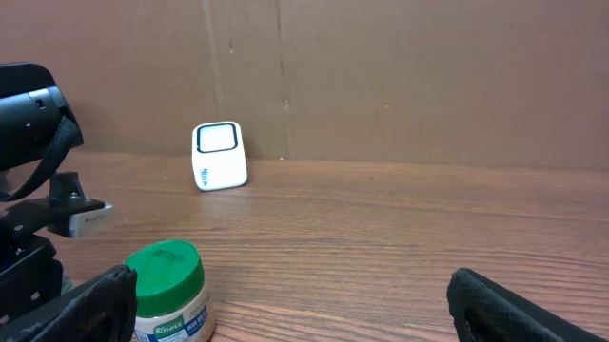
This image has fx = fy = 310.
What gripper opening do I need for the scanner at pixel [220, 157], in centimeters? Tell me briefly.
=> In reality, the scanner at pixel [220, 157] is 9.2cm wide.
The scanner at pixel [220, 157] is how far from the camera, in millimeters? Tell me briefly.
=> Along the camera's viewing axis, the scanner at pixel [220, 157] is 533mm out.
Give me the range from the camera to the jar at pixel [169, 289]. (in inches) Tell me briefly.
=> Along the camera's viewing axis, the jar at pixel [169, 289] is 9.2in out.
